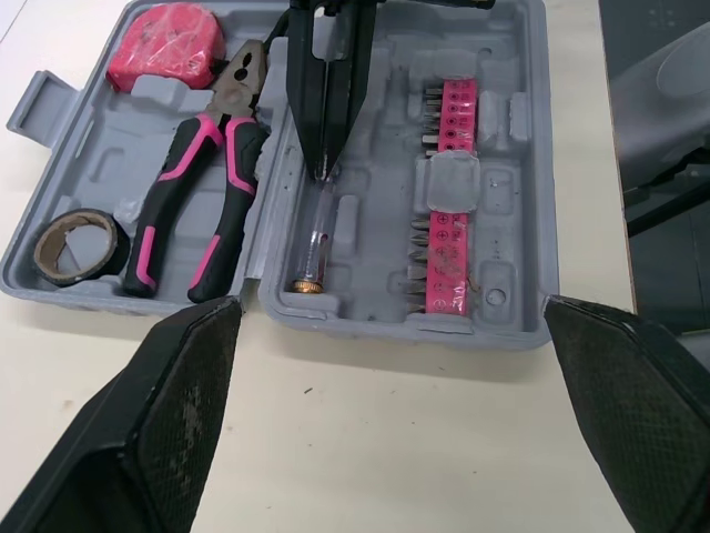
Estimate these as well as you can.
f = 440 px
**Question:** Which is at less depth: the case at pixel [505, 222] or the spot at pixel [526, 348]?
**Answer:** The spot at pixel [526, 348]

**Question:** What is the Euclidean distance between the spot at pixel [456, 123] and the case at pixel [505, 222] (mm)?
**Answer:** 53mm

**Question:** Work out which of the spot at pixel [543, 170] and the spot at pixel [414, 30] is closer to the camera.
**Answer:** The spot at pixel [543, 170]

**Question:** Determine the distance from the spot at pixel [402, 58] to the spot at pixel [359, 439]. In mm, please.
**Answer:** 193mm

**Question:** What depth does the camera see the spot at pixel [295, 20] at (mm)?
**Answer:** 186mm

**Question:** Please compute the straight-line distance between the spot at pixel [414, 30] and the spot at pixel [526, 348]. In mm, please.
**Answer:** 188mm

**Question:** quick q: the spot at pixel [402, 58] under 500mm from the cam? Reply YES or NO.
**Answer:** YES

